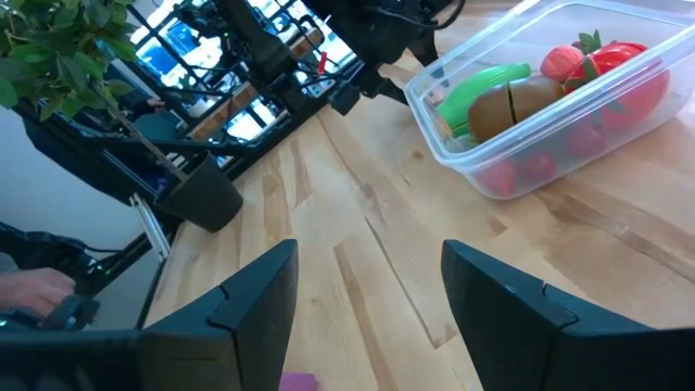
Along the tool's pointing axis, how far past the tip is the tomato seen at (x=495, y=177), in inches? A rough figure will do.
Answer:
5 in
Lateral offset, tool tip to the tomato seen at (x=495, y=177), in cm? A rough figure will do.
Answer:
Right: 9 cm
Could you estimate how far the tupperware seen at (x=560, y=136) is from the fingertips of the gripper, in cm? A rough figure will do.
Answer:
17 cm
